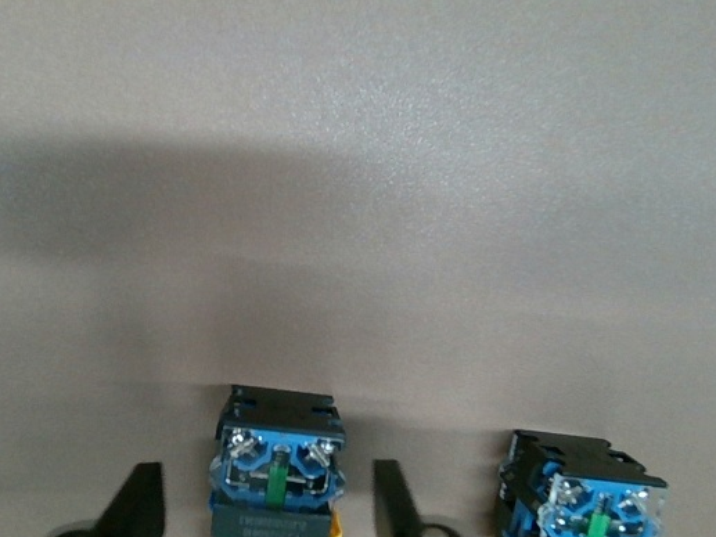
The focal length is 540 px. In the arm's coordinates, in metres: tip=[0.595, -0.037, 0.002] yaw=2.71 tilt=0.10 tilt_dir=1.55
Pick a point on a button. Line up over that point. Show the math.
Button: at (273, 486)
Spot straight below the gripper: (267, 483)
Offset right in the picture ≈ 0.003 m
Offset up in the picture ≈ 0.012 m
Picture right, in the arm's axes = (cos(yaw), sin(yaw)) = (cos(2.71), sin(2.71)) = (-0.908, 0.418)
Picture up, in the arm's axes = (-sin(yaw), cos(yaw)) = (-0.418, -0.908)
Move = offset right * picture right + offset up * picture up = 0.003 * (-0.908, 0.418) + 0.012 * (-0.418, -0.908) = (-0.008, -0.010) m
New position = tip + move = (0.595, -0.037) + (-0.008, -0.010) = (0.587, -0.047) m
Distance to move = sqrt((-0.008)^2 + (-0.010)^2) = 0.013 m
Lined up already (within 0.02 m)? 0.013 < 0.02, so yes
